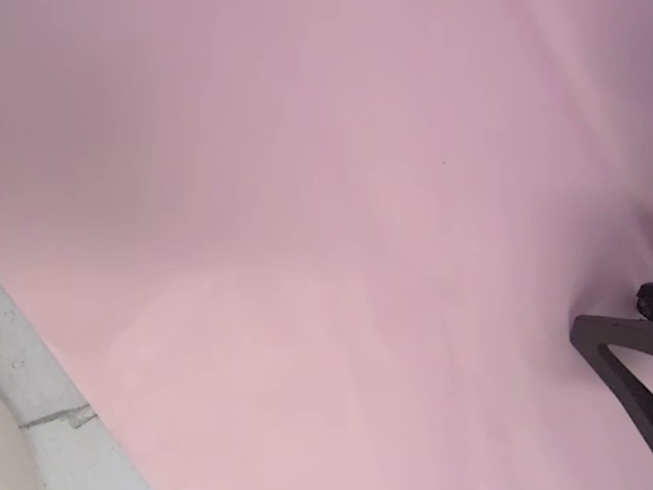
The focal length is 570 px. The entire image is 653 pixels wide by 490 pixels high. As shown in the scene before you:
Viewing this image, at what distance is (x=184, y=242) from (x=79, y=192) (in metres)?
0.044

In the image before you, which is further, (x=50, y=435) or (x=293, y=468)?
(x=293, y=468)

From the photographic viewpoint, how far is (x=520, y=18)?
1.014ft

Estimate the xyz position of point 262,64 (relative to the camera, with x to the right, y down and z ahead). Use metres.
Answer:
(-0.028, -0.069, 0.239)

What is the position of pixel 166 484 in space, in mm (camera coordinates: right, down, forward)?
(-61, 85, 208)

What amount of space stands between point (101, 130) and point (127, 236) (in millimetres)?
38

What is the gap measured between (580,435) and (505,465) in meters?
0.047

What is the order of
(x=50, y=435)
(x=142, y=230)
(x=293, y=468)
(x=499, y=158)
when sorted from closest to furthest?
1. (x=50, y=435)
2. (x=142, y=230)
3. (x=293, y=468)
4. (x=499, y=158)

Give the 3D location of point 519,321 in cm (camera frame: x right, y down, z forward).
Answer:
(8.7, 3.5, 29.9)

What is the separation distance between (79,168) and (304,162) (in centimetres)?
9.3

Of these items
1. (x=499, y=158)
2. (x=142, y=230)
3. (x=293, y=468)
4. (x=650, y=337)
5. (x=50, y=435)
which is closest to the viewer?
(x=50, y=435)

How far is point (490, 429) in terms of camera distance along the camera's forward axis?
0.941 feet

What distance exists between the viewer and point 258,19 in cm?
23.9

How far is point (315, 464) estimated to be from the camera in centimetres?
24.0

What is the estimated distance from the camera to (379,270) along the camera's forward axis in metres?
0.262

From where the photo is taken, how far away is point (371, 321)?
0.258 meters

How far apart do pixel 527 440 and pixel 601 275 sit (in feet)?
0.288

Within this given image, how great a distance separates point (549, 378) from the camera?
0.307m

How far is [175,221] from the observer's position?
0.216m

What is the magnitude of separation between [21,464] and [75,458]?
0.90 inches

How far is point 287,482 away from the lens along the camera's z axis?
0.234 metres

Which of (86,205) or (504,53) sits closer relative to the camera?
(86,205)

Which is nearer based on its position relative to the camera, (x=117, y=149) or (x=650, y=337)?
(x=117, y=149)
